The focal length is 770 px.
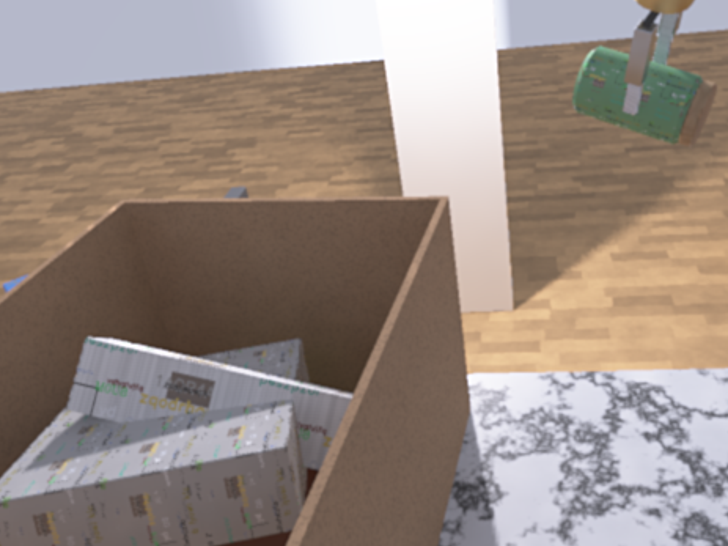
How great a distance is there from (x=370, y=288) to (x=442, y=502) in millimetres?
189

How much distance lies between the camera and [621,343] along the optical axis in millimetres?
2062

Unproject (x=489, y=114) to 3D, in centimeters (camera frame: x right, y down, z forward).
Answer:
(32.8, -41.5, 197.7)

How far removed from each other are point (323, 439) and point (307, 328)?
0.227m

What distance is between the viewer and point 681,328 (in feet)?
6.822

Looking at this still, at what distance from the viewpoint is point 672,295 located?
2.221m

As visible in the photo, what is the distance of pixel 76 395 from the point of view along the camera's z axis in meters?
0.525

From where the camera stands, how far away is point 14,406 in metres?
0.583

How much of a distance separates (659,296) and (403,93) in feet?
3.185

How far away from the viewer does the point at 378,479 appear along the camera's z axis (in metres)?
0.440

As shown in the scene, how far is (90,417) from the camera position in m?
0.540

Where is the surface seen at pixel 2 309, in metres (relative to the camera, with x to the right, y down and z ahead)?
(-0.258, 0.026, 0.569)

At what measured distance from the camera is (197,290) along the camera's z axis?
731 millimetres

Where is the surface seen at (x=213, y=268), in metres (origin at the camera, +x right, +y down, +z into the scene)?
(-0.137, -0.005, 0.712)

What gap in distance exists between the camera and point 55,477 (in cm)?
45.0
